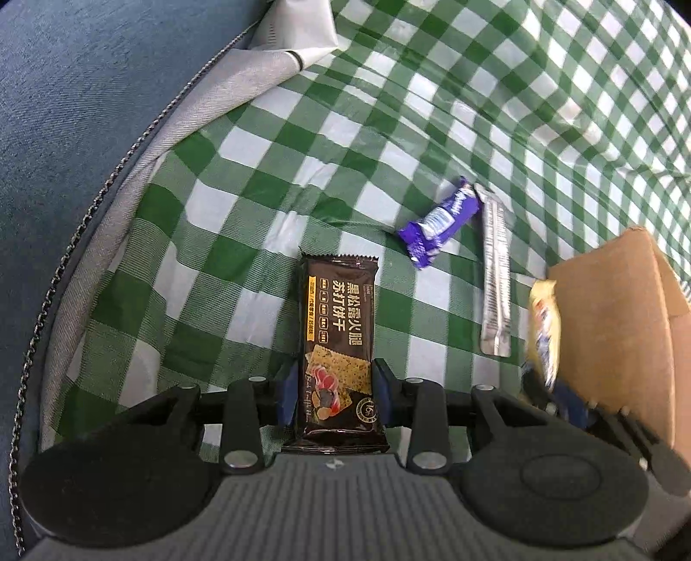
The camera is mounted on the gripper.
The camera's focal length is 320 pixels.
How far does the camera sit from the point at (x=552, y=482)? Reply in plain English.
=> 4 centimetres, roughly.
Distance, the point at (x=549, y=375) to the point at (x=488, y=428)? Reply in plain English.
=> Close to 16 centimetres.
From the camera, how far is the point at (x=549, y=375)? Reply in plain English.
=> I'd say 19 centimetres.
